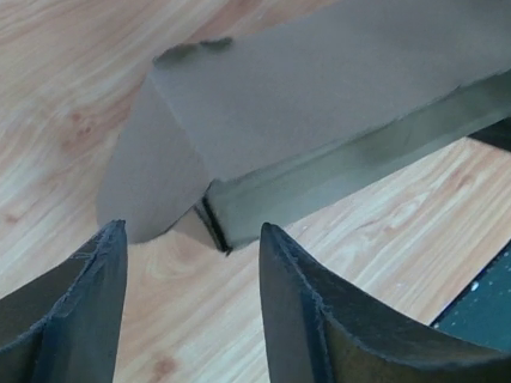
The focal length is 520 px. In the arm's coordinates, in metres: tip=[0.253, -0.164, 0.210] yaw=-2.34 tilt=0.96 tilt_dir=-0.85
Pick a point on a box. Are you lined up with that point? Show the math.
Box: pixel (363, 72)
Spot straight below the gripper: (155, 218)
Gap right in the image ≈ 0.060 m
Gap up in the image ≈ 0.053 m
Image right, in the arm's axes = (cos(yaw), sin(yaw)) = (cos(-2.34), sin(-2.34)) = (-0.696, -0.718)
Image up, in the arm's axes = (-sin(yaw), cos(yaw)) = (0.718, -0.696)
Move = gap right * image right + gap up * image up = 0.060 * (-0.696, -0.718) + 0.053 * (0.718, -0.696) = (-0.004, -0.080) m
New position = tip + move = (0.253, -0.164) + (-0.004, -0.080) = (0.249, -0.244) m
Distance to move = sqrt((-0.004)^2 + (-0.080)^2) = 0.080 m
Lined up (within 0.02 m)? 0.080 >= 0.02, so no
